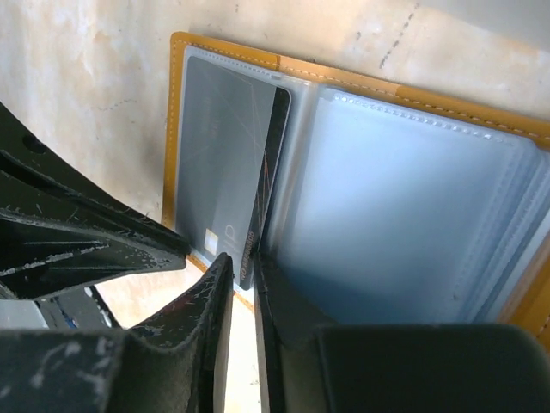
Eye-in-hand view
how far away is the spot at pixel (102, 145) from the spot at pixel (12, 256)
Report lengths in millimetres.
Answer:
About 101 millimetres.
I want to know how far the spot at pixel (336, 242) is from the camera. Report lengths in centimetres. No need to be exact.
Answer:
It's about 12 centimetres away.
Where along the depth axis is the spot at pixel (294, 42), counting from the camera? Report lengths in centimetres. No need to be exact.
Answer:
Looks like 13 centimetres.
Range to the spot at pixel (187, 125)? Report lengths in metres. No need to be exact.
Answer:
Estimated at 0.17 metres.
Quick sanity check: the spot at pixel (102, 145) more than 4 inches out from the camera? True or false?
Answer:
true
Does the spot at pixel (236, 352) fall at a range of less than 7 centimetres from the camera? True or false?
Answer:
false
